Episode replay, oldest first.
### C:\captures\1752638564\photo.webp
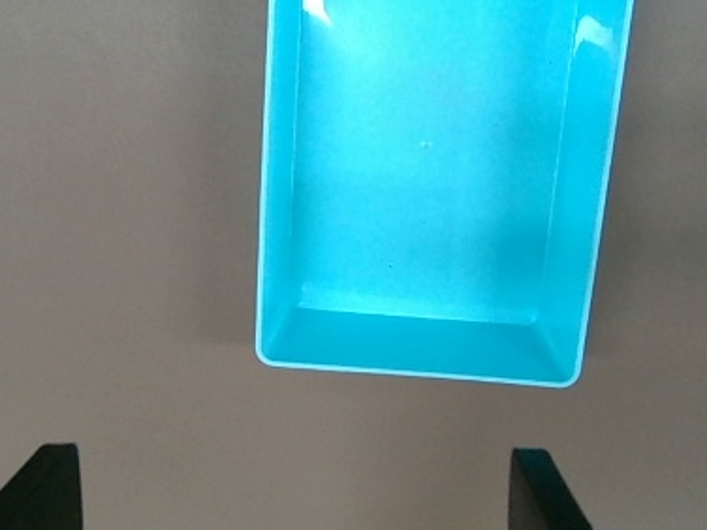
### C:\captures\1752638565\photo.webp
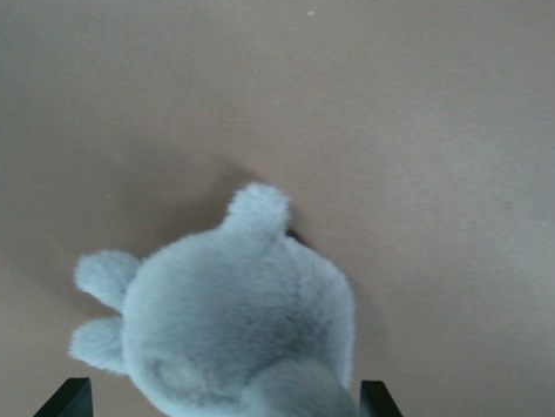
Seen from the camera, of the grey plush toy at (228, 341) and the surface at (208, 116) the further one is the surface at (208, 116).
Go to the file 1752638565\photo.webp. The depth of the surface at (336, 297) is 17.3 cm.
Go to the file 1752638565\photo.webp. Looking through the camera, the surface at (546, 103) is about 18.4 cm away.
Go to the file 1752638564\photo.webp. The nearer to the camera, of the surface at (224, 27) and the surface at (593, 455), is the surface at (224, 27).
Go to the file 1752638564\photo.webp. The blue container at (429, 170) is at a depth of 60.9 cm.
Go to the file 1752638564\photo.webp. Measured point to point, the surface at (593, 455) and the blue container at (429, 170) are 30.6 cm apart.
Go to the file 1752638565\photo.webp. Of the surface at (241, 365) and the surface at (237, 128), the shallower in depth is the surface at (241, 365).
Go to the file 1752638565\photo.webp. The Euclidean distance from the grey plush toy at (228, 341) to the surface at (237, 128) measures 8.7 cm.
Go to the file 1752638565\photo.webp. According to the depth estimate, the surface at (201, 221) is 19.7 cm from the camera.
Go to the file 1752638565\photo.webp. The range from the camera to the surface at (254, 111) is 18.7 cm.
